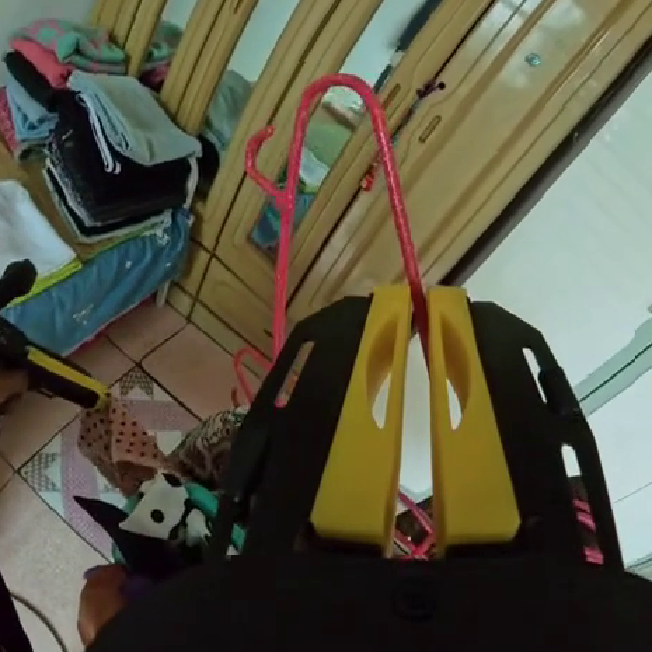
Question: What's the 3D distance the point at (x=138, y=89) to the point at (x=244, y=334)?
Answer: About 1.29m, straight-line.

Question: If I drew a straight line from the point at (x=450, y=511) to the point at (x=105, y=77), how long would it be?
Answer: My estimate is 1.84m.

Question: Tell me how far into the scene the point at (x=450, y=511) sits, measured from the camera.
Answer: Roughly 0.06m from the viewpoint.

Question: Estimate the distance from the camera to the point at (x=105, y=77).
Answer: Approximately 1.29m.

